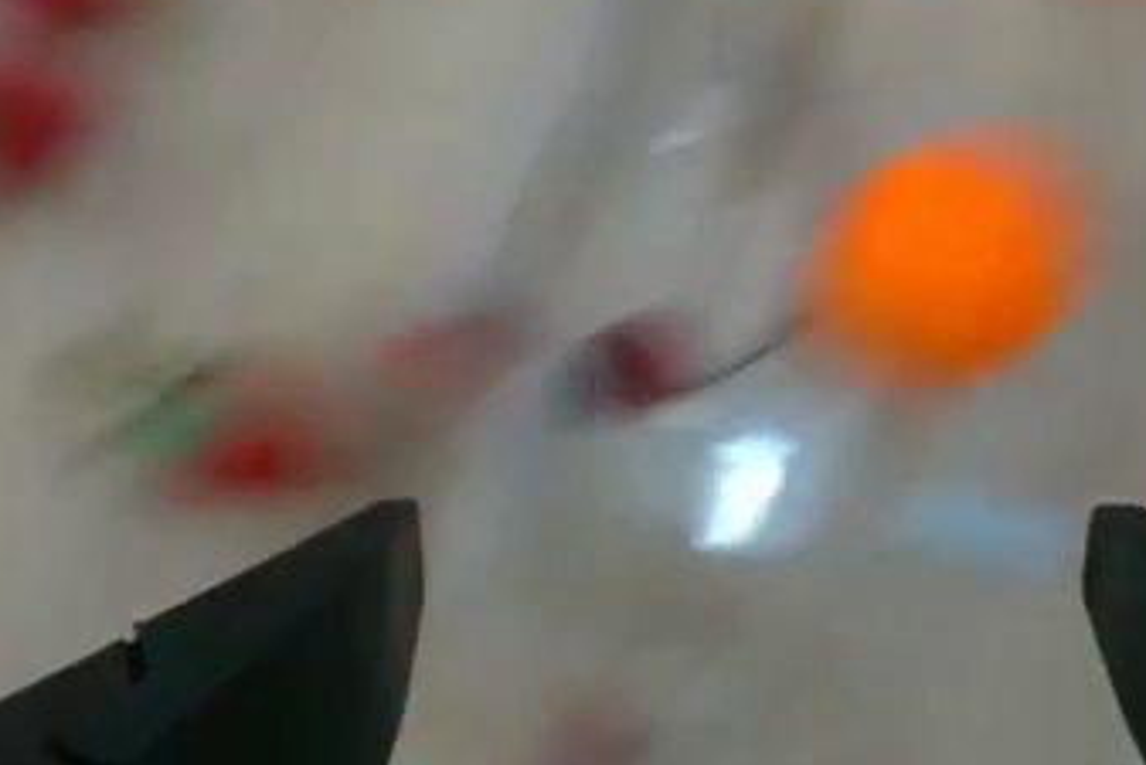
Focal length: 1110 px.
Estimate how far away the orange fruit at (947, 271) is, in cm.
24.8
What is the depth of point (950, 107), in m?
0.300
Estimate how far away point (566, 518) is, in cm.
26.8
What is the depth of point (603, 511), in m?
0.269
